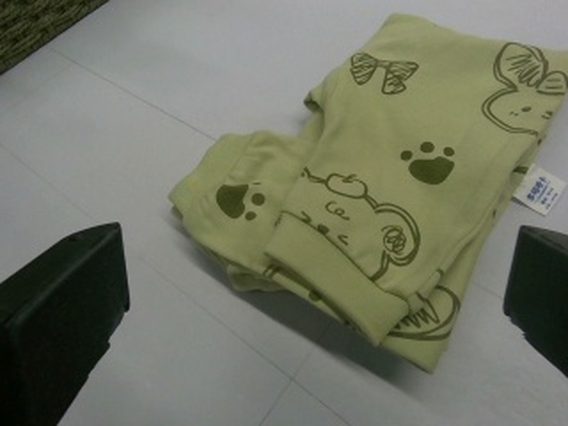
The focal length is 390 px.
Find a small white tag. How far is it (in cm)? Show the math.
Location: (540, 192)
Endpoints: (522, 180), (555, 200)
Span in pixels = sqrt((555 - 522)^2 + (200 - 180)^2) = 39 px
Physical span: about 2.0 cm
Depth = focal length * physical span / span in pixels = 390 * 2.0 / 39 = 20.0 cm
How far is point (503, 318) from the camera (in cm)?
18.7
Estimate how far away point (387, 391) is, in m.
0.176
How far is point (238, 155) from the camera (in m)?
0.224
